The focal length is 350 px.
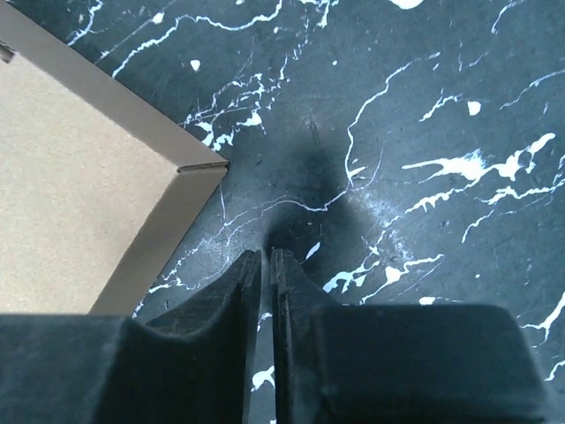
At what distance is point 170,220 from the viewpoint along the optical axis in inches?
5.45

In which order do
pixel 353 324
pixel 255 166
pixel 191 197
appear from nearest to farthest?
pixel 353 324, pixel 191 197, pixel 255 166

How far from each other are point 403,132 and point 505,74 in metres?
0.048

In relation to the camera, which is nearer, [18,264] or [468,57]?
[468,57]

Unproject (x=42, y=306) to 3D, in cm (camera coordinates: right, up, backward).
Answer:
(-13.0, -5.0, -18.6)

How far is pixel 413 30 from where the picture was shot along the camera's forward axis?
5.82 inches

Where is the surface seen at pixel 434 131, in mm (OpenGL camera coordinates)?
(67, 37, -153)

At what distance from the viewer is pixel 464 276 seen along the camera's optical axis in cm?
16.2

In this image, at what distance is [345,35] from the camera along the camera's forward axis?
0.495 ft

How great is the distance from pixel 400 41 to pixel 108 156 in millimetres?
146

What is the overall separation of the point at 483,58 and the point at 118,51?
16.4 centimetres

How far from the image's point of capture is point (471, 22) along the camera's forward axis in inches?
5.71

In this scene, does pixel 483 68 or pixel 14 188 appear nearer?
pixel 483 68

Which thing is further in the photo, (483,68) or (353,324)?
(483,68)

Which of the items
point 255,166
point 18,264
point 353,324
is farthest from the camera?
point 18,264

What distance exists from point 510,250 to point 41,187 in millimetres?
231

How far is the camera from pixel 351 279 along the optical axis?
167mm

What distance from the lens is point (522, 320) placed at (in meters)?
0.163

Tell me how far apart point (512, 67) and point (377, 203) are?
8.0cm

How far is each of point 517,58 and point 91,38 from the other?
0.191 metres

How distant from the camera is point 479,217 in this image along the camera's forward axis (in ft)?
0.515

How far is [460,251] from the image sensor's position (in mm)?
160

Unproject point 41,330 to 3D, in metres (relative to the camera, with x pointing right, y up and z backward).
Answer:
(-0.027, -0.013, -0.038)
